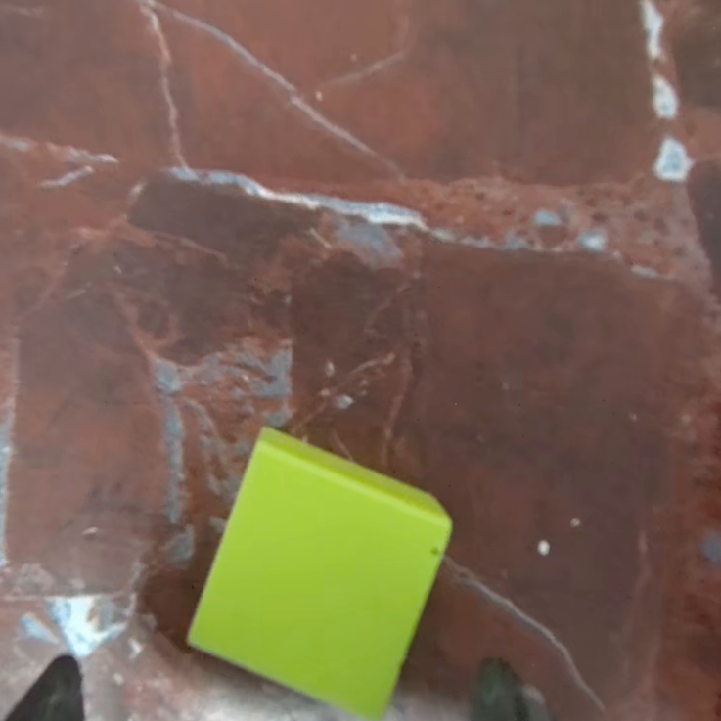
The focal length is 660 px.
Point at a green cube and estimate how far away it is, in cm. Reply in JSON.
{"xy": [321, 573], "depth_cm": 9.7}
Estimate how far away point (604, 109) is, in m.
0.108
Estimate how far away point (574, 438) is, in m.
0.109
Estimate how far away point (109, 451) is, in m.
0.113
